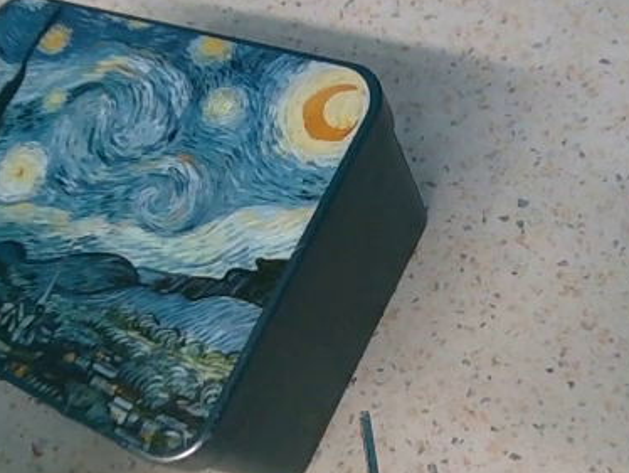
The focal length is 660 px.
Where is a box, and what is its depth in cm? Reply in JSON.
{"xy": [157, 221], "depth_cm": 19.7}
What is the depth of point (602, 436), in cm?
21.6
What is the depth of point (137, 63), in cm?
22.2
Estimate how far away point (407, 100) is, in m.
0.28
